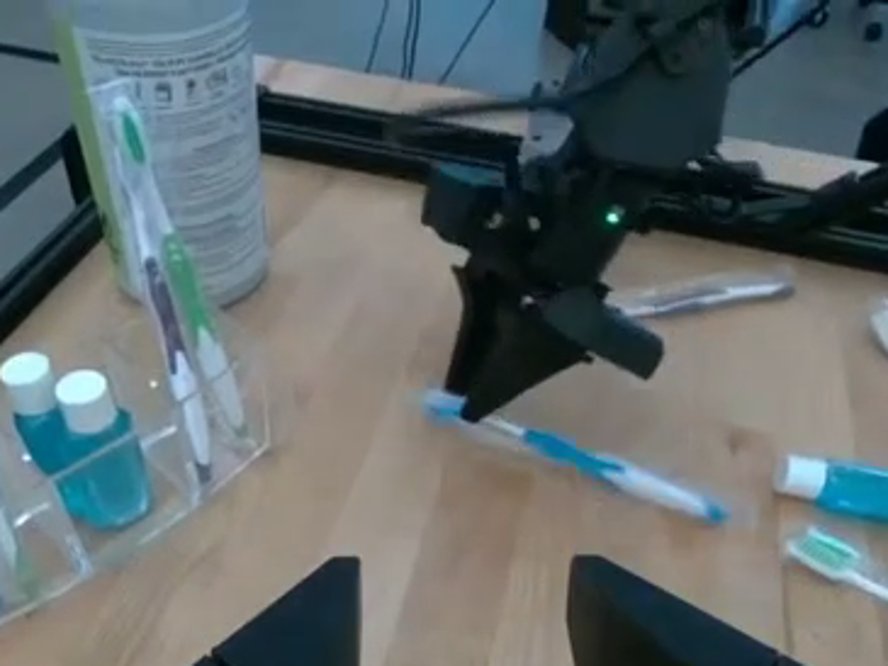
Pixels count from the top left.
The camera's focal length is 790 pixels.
How far from the tips of my gripper is the white cap at (86, 402)? Use a full sentence.

The straight-line distance between the gripper tips and the white cap at (86, 402) is 27.8 cm.

After a 53 cm push forward along its pointing axis, is the end effector still shy of the holder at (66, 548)? True or false?

false

Please estimate how far the toothbrush at (816, 548) lies ahead of the gripper tips along its pointing axis. Use a full sentence.

The axial distance from the jaws to the toothbrush at (816, 548) is 26.8 cm.

In which direction and by how much should the end effector translate sideways to align with the toothbrush at (816, 548)? Use a full sentence.

The horizontal offset in the image from the tool tip to the toothbrush at (816, 548) is 21.1 cm to the right.

Could you tell me how far to the left or right the holder is from the fingers? Use a full sentence.

I need to move sideways to line up with the holder, and the move is 16.4 cm to the left.

